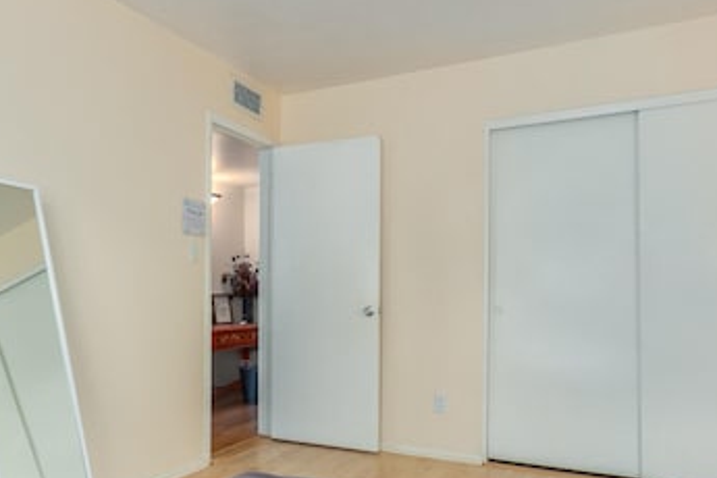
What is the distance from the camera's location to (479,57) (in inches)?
161

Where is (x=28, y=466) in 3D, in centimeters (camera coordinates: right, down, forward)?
(-123, 85, 202)

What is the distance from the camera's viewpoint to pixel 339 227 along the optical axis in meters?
4.26

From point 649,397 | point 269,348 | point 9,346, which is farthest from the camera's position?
point 269,348

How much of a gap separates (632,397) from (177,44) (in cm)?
326

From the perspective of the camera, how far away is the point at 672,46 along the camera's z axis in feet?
12.4

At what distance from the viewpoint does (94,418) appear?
105 inches

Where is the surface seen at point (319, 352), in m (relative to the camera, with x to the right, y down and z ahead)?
(-0.29, 0.80, 4.22)

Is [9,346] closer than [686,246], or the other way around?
[9,346]

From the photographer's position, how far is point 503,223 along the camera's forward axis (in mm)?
4043

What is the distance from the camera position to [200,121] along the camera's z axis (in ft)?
11.9

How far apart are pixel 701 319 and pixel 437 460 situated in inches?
65.5

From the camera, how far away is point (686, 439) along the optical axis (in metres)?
3.57

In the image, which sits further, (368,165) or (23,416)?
(368,165)

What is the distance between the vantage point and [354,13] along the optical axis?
3.33 m

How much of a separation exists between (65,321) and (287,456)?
6.16 feet

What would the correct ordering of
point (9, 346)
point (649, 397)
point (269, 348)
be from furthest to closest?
point (269, 348) → point (649, 397) → point (9, 346)

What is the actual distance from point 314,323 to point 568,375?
63.3 inches

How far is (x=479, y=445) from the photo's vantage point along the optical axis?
153 inches

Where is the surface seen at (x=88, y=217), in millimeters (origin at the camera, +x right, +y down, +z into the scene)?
(-1275, -106, 2716)

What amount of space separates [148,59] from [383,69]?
1.62 m

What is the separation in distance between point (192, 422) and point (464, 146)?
243cm

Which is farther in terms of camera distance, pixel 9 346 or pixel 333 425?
pixel 333 425
